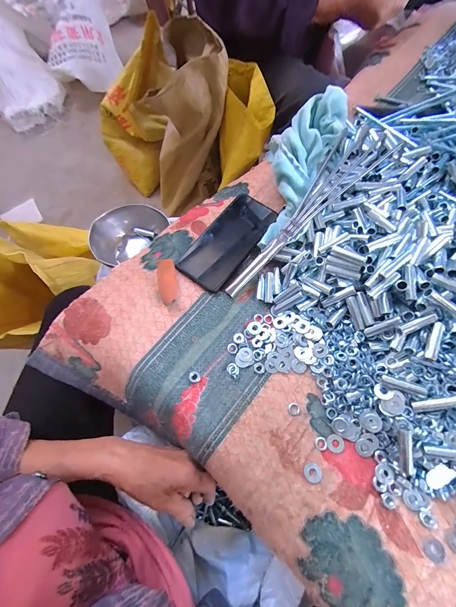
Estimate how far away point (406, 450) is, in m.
0.273
